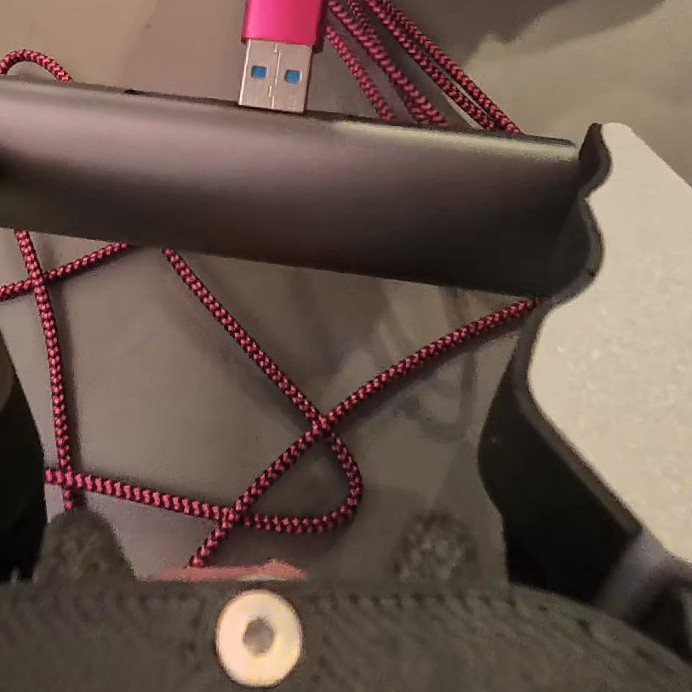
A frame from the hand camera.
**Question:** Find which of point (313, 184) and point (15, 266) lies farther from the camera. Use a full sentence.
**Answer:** Between point (313, 184) and point (15, 266), the greater distance from the camera belongs to point (15, 266).

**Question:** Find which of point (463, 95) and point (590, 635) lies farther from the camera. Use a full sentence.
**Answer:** Between point (463, 95) and point (590, 635), the greater distance from the camera belongs to point (463, 95).

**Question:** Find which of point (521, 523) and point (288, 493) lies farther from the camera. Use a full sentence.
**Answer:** Between point (521, 523) and point (288, 493), the greater distance from the camera belongs to point (288, 493).

